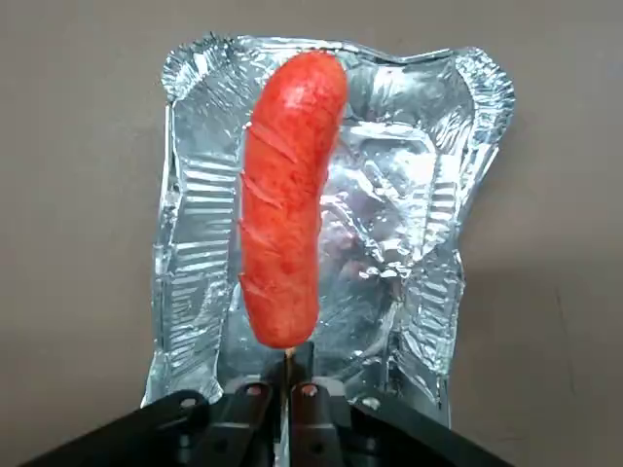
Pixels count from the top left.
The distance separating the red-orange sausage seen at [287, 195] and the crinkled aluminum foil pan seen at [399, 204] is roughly 101mm.
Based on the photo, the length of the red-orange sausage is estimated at 84mm.
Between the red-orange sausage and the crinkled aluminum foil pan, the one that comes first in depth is the red-orange sausage.
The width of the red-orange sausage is 23mm.
